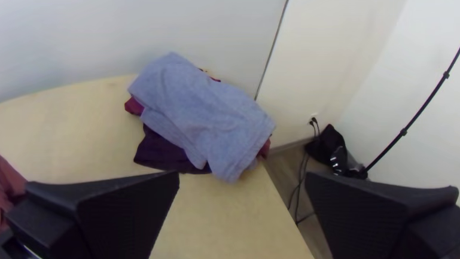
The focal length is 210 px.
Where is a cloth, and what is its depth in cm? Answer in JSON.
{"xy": [202, 113], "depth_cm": 35.3}
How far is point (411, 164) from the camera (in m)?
1.056
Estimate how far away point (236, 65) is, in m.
0.776
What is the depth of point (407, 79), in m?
1.024
